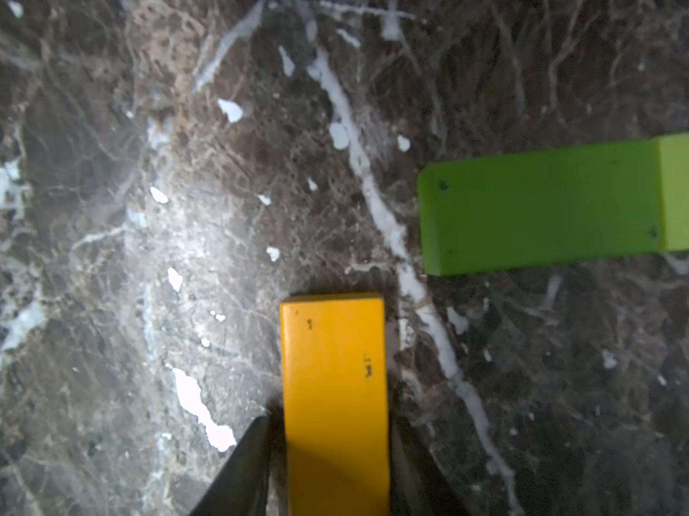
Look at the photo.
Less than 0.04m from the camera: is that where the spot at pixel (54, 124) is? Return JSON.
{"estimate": false}

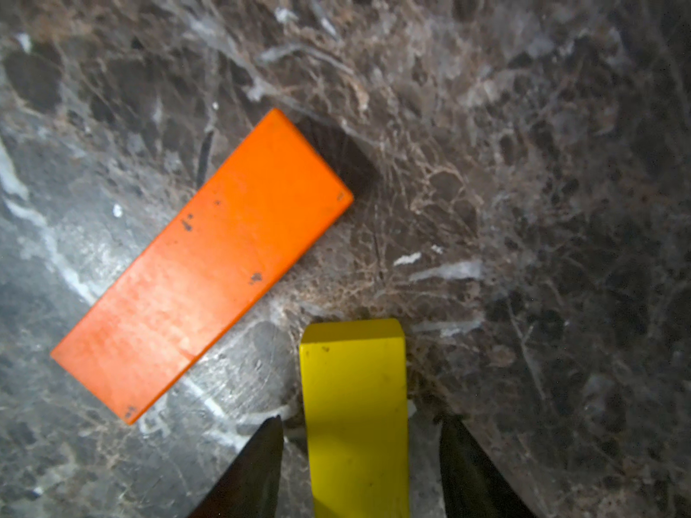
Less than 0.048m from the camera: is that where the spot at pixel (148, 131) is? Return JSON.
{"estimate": false}

